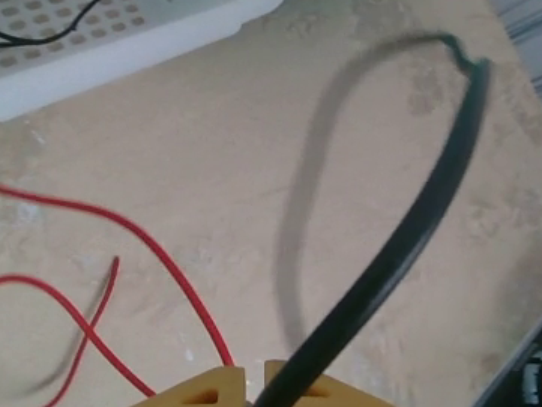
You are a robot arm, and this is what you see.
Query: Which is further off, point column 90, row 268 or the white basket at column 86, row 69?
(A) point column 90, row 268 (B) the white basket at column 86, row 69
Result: A
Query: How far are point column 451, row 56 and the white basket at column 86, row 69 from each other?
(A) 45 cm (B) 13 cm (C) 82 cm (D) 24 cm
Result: A
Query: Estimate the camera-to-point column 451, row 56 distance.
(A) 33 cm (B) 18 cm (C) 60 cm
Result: C
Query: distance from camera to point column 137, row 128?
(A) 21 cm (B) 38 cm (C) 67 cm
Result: B
